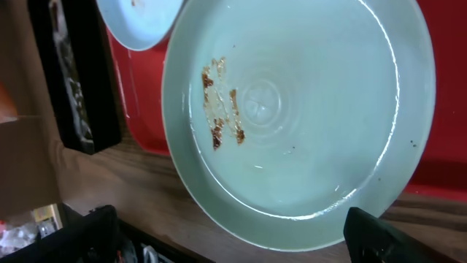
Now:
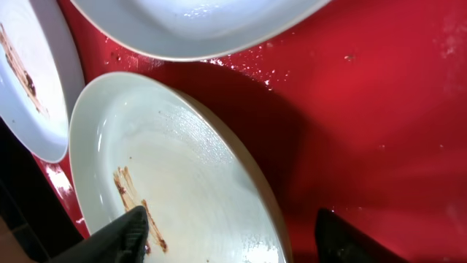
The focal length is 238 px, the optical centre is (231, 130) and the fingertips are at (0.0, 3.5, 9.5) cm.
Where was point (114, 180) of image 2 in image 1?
[201, 74]
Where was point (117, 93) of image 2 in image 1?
out of view
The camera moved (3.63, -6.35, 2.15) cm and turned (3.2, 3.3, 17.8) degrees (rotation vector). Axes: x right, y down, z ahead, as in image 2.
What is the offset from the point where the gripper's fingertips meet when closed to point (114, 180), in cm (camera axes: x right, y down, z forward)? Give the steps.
Same point in image 1: (201, 74)
Lens distortion: small
Corrected for the turn = (201, 74) rotated by (-3.2, -3.3, -17.8) degrees = (174, 101)
Disparity in y = 101 - 180 = -79 px
Pixels from centre = 101 - 130 = -29 px
Depth = (focal length * move down - pixels from centre * move ahead) / disparity = (238 * (-6.35) - (-29) * 2.15) / (-79) = (-1511.3 - (-62.35)) / (-79) = -1448.95 / (-79) = 18.3 cm
Right of the camera ~ -9.2 cm
Down from the camera ~ 3.9 cm
From the fingertips = (right, down, depth) - fingertips = (-9.2, 3.9, 18.3) - (0.0, 3.5, 9.5) = (-9.2, 0.4, 8.8) cm
Is that point where the fingertips would close? no
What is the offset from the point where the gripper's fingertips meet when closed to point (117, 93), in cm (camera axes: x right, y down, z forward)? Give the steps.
Same point in image 1: out of view, so can't triangulate
Depth ~ 14.1 cm
Right of the camera = (x - centre x) * depth / focal length = (117 - 231) * 14.1 / 238 = -6.8 cm
Down from the camera = (y - centre y) * depth / focal length = (93 - 130) * 14.1 / 238 = -2.2 cm
From the fingertips = (right, down, depth) - fingertips = (-6.8, -2.2, 14.1) - (0.0, 3.5, 9.5) = (-6.8, -5.7, 4.6) cm
Is that point where the fingertips would close? no
